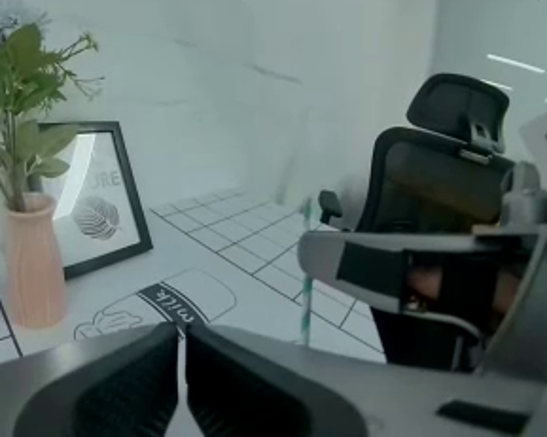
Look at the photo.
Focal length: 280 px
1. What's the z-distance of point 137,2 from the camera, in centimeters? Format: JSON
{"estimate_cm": 32.7}
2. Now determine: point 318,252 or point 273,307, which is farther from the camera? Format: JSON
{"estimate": "point 273,307"}
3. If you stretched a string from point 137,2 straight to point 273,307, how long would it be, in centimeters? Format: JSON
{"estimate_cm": 49.1}
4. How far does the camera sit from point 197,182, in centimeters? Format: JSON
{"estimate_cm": 62.2}
